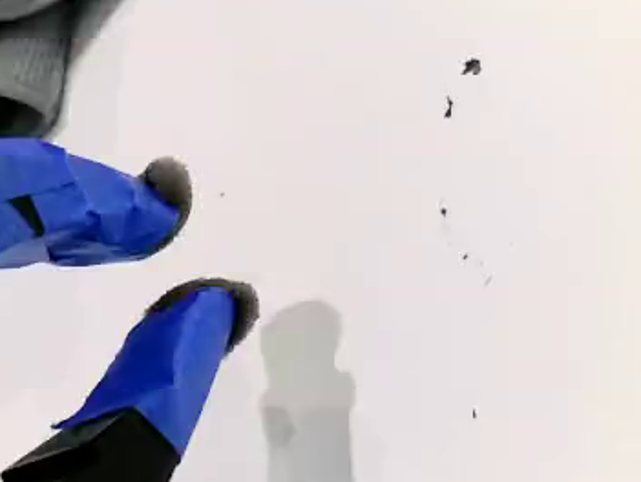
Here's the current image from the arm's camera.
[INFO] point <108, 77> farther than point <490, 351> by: 3.9 inches
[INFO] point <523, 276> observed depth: 5.3 inches
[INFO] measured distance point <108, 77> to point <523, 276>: 5.7 inches
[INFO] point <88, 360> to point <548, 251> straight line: 4.7 inches
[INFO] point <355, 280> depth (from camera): 6.1 inches
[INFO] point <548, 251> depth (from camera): 5.2 inches
